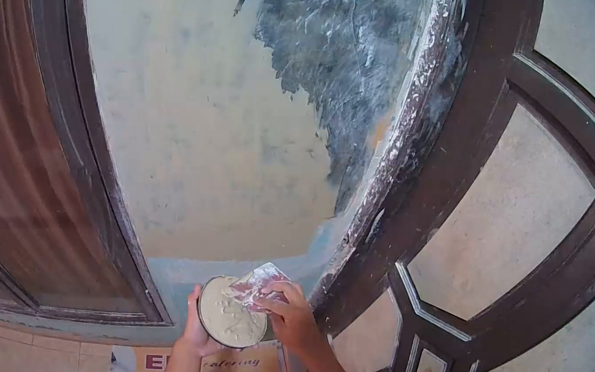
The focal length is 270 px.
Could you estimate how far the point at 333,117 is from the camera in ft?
1.67

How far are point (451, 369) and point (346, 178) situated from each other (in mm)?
515

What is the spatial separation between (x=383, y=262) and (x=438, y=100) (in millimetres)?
467

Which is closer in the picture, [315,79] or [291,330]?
[291,330]

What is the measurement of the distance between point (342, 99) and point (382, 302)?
58.3cm

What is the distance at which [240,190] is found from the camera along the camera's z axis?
0.58 m

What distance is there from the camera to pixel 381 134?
56.6cm

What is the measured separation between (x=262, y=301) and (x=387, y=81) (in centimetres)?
46.5

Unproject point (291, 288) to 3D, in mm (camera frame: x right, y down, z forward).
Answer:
(-6, 172, 435)

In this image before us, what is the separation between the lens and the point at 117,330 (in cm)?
93.9

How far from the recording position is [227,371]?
1188 mm

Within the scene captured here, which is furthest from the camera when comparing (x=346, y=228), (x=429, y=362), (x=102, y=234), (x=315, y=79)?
(x=346, y=228)

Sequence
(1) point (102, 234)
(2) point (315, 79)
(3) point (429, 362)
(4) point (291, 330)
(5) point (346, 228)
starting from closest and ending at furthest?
(4) point (291, 330) < (2) point (315, 79) < (3) point (429, 362) < (1) point (102, 234) < (5) point (346, 228)

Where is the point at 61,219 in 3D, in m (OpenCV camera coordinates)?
(-0.943, 0.117, 0.781)

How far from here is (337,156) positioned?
57.9 centimetres

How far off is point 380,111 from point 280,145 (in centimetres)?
21.8

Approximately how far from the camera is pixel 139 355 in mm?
1108

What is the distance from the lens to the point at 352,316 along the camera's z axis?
34.62 inches

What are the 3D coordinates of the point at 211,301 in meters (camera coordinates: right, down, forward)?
(-0.151, 0.208, 0.441)

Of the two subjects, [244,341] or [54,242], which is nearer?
[244,341]

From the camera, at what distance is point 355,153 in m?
0.58

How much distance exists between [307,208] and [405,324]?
41.4cm
